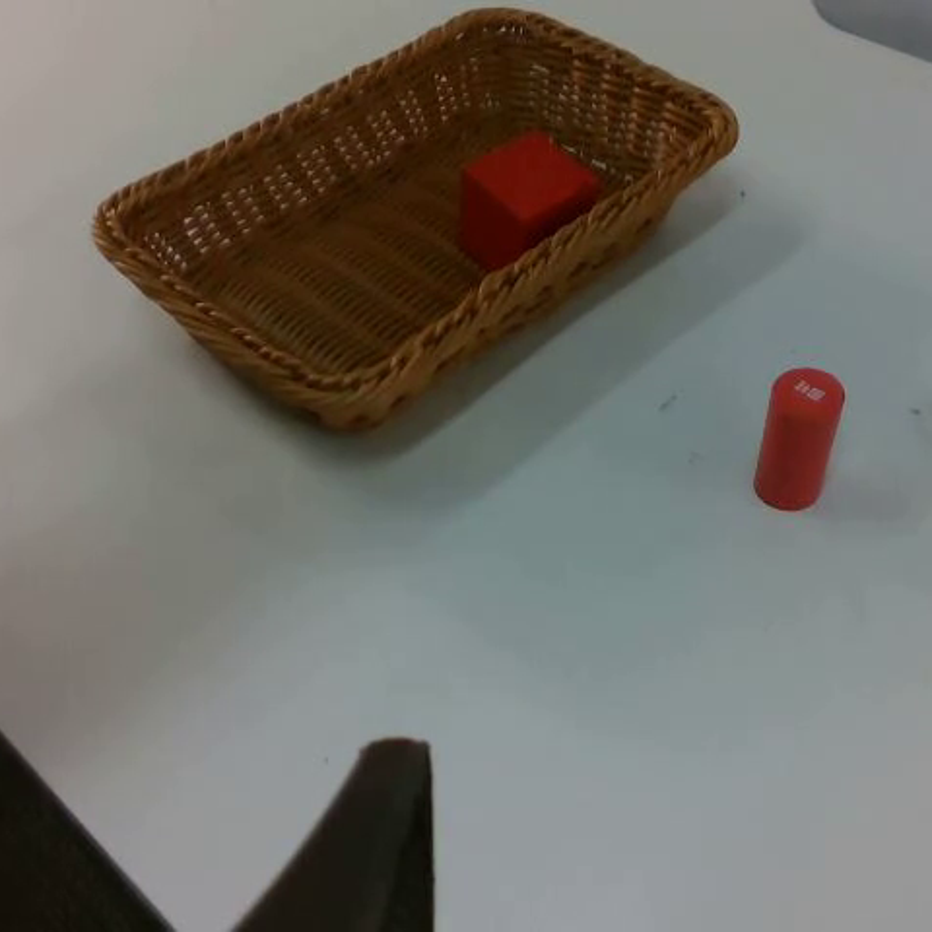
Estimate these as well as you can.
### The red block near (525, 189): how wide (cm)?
6.7 centimetres.

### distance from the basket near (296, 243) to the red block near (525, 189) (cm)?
13.8 centimetres.

